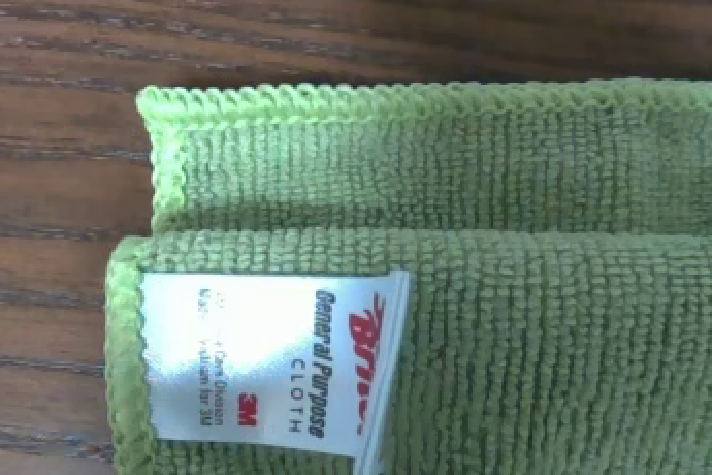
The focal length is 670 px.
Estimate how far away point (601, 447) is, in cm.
8.8
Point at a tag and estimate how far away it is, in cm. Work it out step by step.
Position in the image: (271, 345)
Opposite edges: (147, 374), (393, 374)
Size in the image = 393 − 147 = 246 px
Actual size ≈ 3.2 cm
Depth = focal length × actual size ÷ size in the image = 670 × 3.2 ÷ 246 = 8.7 cm
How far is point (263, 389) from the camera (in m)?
0.085
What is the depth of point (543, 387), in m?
0.086
